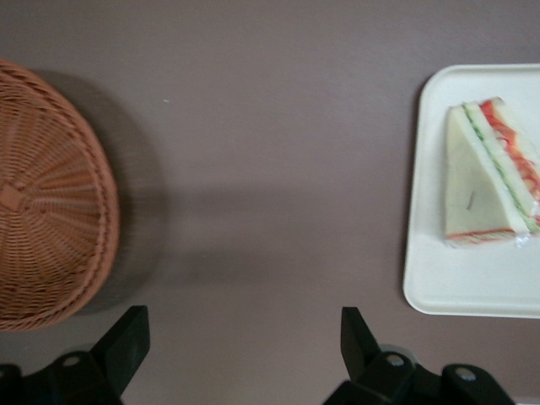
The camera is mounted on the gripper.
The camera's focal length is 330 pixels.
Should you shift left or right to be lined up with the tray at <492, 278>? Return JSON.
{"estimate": "right"}
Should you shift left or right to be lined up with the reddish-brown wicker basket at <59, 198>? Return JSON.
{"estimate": "left"}
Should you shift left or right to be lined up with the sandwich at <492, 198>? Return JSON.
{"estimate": "right"}
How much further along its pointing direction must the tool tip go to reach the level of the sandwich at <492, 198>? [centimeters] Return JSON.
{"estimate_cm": 11.7}
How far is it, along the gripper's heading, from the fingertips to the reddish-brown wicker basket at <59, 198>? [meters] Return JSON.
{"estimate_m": 0.215}
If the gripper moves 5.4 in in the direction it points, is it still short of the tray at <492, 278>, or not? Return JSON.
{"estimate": true}
